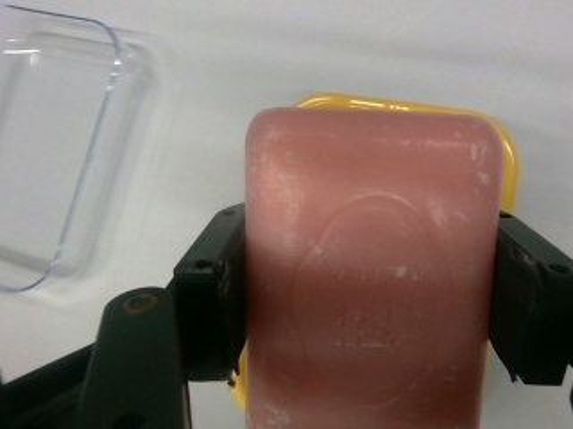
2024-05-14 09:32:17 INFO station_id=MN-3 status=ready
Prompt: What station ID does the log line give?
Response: The log line gives the station ID as MN-3.

Prompt: What distance is pixel (x=224, y=81) from the camera at (millimeters)? Reply in plain English.
Response: It's roughly 206 millimeters from the lens.

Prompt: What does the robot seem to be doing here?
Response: Picking up or placing a bar of soap

Prompt: How far off is pixel (x=219, y=47) from whoever took this picture (millimeters)? Reply in plain English.
Response: 209 millimeters from the camera.

Prompt: Could you check if the pink soap bar seen at (x=369, y=276) is closer to the camera than 30 millimeters?
Response: nope

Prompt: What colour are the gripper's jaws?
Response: The gripper's jaws are black.

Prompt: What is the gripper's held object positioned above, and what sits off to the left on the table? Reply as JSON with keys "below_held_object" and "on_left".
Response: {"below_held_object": "yellow container", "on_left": "clear plastic container"}

